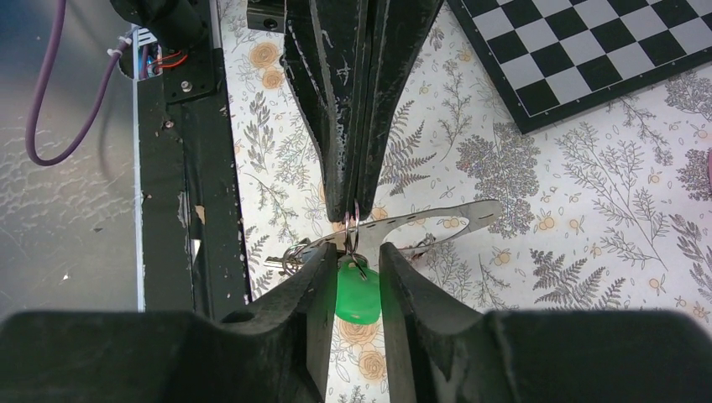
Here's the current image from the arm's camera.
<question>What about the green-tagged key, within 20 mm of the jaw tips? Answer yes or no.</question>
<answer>No</answer>
